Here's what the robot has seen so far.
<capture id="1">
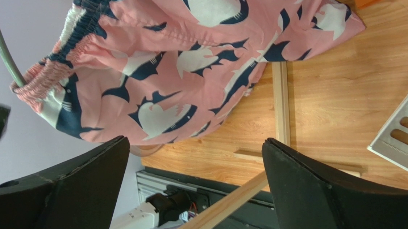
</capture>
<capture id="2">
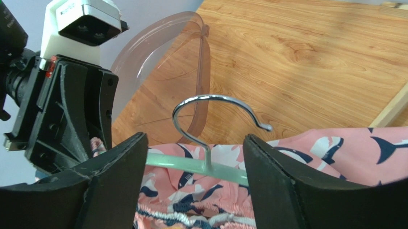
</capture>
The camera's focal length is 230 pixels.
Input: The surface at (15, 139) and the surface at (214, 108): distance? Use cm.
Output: Approximately 46.0 centimetres.
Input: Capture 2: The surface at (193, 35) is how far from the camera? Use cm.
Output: Approximately 71.7 centimetres.
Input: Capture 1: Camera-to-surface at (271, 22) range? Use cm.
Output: Approximately 32.2 centimetres.
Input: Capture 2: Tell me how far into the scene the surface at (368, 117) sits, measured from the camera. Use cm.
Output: Approximately 43.0 centimetres.
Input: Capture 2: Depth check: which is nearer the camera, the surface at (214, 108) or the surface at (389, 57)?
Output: The surface at (389, 57).
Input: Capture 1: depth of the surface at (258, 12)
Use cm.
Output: Approximately 30.0 centimetres.
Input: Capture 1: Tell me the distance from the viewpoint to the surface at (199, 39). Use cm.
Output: Approximately 29.5 centimetres.
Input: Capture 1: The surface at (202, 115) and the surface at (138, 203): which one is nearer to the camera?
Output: The surface at (202, 115).
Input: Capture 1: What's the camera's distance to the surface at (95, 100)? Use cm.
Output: Approximately 27.5 centimetres.
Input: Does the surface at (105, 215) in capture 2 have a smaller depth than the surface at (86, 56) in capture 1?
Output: Yes.
